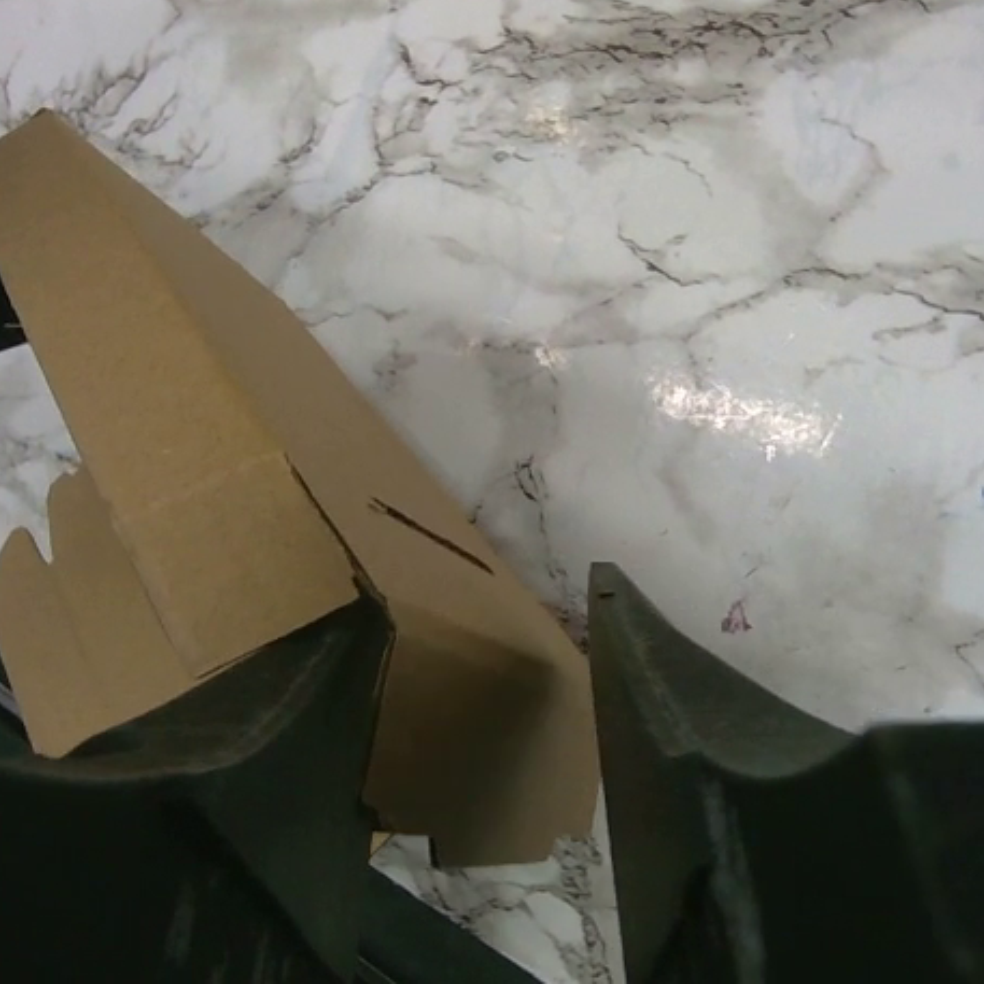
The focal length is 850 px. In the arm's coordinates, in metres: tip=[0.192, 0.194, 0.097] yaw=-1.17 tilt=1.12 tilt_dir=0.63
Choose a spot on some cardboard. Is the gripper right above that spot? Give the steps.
Cardboard: at (244, 494)
Where the gripper would land: (490, 583)
Error right in the picture: about -0.012 m
Error up in the picture: about 0.010 m
Picture right, in the arm's axes = (cos(yaw), sin(yaw)) = (cos(-1.17), sin(-1.17)) = (0.390, -0.921)
Picture up, in the arm's axes = (-sin(yaw), cos(yaw)) = (0.921, 0.390)
Move = error right * picture right + error up * picture up = -0.012 * (0.390, -0.921) + 0.010 * (0.921, 0.390) = (0.005, 0.015) m
Target = tip + move = (0.192, 0.194) + (0.005, 0.015) = (0.197, 0.209) m
Length of the move = sqrt(0.005^2 + 0.015^2) = 0.016 m
Lined up (within 0.02 m)? 0.016 < 0.02, so yes
